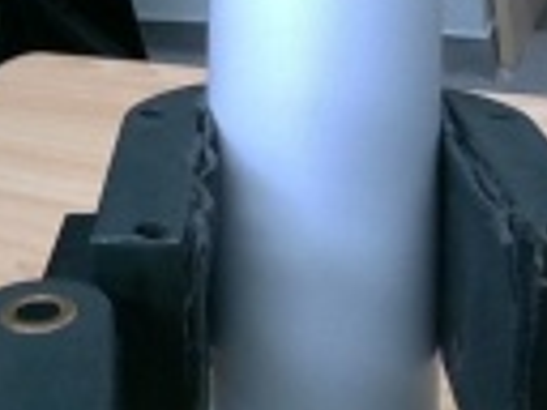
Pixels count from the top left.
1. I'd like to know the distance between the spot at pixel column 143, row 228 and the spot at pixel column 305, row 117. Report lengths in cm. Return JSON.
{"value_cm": 2.2}
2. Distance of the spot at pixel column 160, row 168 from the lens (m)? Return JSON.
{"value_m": 0.086}
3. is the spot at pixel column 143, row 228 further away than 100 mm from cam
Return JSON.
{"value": false}
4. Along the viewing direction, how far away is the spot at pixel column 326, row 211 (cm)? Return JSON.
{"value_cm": 9.1}
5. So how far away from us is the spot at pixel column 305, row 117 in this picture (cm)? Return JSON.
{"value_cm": 9.1}
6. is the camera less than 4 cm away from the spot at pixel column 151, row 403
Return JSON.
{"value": false}
